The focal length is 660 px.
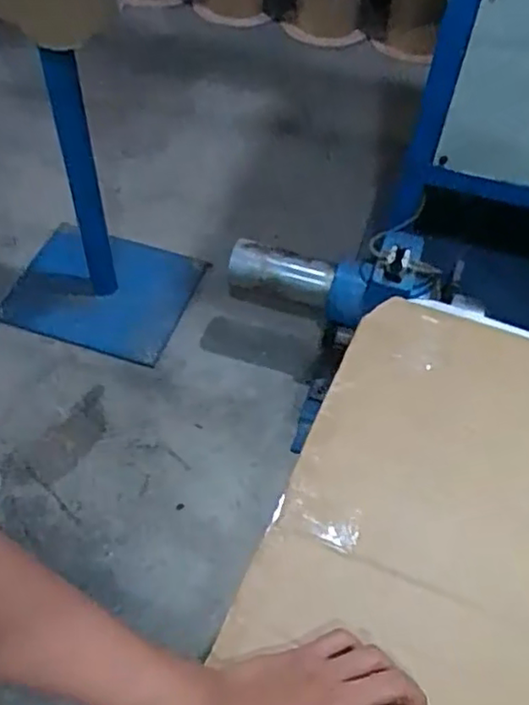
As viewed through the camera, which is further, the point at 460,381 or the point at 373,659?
the point at 460,381

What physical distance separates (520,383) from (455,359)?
6.9 centimetres

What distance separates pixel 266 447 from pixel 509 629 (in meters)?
0.927

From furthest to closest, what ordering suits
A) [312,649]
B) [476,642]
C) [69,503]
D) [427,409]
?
1. [69,503]
2. [427,409]
3. [476,642]
4. [312,649]

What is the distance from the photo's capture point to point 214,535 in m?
1.348

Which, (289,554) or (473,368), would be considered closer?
(289,554)

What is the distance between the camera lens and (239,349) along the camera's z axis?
1.631 m

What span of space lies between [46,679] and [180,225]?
174.0cm

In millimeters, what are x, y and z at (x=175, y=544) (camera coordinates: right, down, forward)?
(-182, 395, 1335)

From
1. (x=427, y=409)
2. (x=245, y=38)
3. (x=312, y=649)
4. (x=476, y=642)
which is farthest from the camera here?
(x=245, y=38)

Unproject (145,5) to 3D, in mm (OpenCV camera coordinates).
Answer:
(-453, -1304, 2534)

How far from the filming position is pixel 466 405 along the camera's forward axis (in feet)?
2.250

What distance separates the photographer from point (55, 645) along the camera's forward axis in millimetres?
413

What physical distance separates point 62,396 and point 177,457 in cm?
31.4

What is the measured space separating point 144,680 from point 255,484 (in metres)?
0.974

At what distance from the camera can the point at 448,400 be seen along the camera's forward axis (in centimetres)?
69.3

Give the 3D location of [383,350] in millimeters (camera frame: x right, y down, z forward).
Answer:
(130, 0, 727)

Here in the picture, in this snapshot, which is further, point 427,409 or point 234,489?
point 234,489

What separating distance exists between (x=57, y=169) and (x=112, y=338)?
0.667m

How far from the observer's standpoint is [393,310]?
760 mm

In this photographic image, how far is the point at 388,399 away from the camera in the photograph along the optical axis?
69.3 centimetres

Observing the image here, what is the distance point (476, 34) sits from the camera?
1.217m

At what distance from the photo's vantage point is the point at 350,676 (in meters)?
0.482
